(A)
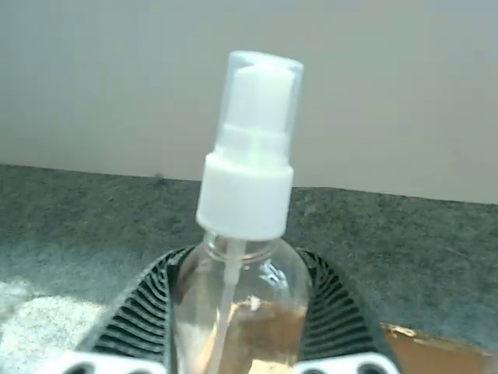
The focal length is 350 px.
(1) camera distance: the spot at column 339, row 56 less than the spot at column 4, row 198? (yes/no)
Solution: yes
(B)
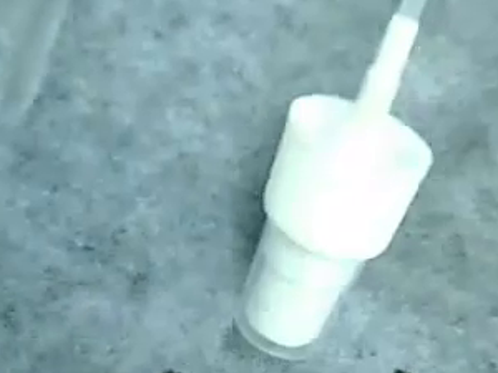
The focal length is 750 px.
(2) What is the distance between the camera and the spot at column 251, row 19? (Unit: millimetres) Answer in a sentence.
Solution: The z-distance from the camera to the spot at column 251, row 19 is 121 millimeters.
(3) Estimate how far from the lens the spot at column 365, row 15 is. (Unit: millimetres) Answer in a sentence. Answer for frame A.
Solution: The z-distance from the camera to the spot at column 365, row 15 is 222 millimeters.
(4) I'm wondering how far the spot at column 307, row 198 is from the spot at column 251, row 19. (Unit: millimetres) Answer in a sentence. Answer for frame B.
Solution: The estimated distance from the spot at column 307, row 198 to the spot at column 251, row 19 is 30 millimeters.
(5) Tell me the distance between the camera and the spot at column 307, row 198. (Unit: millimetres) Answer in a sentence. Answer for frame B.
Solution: The depth of the spot at column 307, row 198 is 114 millimeters.
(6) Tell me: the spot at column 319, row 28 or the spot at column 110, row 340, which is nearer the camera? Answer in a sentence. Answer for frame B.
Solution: Of the two, the spot at column 319, row 28 and the spot at column 110, row 340, the one nearest the camera is the spot at column 319, row 28.
